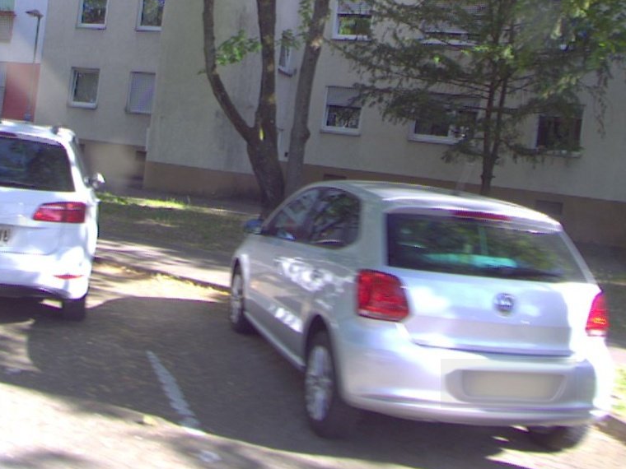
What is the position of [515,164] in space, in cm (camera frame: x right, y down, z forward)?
(554, -189, 2351)

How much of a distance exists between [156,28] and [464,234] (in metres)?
24.3

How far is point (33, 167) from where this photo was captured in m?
6.00

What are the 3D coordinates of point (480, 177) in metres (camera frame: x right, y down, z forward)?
(4.65, -1.59, 23.82)

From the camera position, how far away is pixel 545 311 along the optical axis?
4637mm

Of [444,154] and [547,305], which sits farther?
[444,154]

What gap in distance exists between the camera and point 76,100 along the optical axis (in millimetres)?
28175

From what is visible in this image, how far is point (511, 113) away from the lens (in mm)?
19974

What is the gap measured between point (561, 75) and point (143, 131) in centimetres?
1401

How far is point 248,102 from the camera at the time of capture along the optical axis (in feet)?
74.1

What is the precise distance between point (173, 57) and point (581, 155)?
11.4 metres

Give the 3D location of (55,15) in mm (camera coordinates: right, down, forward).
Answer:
(-9377, -7681, 28319)

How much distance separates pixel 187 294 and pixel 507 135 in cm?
1277

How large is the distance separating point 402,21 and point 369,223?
16789mm

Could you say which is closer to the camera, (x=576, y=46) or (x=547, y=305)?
(x=547, y=305)

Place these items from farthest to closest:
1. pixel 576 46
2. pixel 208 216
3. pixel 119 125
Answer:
1. pixel 119 125
2. pixel 576 46
3. pixel 208 216

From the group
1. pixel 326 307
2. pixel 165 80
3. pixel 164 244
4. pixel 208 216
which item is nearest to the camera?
pixel 326 307

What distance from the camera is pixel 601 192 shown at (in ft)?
75.0

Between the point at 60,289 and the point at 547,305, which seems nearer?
the point at 547,305

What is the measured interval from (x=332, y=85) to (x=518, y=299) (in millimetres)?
21201

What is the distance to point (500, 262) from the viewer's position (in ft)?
15.2

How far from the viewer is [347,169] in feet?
82.0

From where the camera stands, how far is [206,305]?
816 cm
